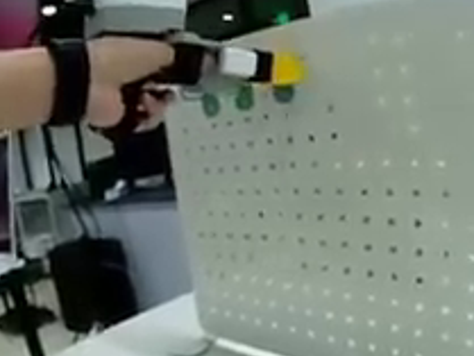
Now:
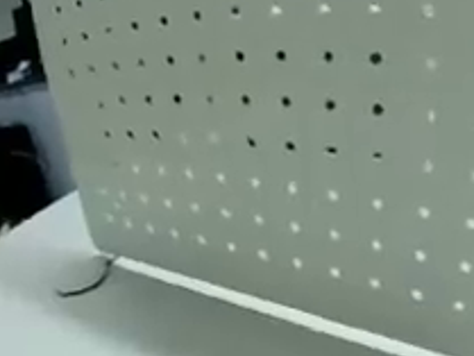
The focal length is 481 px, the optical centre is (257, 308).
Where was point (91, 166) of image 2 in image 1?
[204, 276]
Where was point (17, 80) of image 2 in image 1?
[114, 198]
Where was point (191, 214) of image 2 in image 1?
[270, 309]
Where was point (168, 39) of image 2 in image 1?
[273, 200]
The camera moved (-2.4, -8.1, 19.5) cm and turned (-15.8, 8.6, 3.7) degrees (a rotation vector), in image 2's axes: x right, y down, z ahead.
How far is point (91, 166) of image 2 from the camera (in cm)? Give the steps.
Match in image 1: (204, 276)
Lens distortion: too large to triangulate
Estimated depth ≈ 36.2 cm
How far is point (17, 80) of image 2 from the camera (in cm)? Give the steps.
Match in image 1: (114, 198)
Lens distortion: too large to triangulate
Estimated depth ≈ 223.9 cm
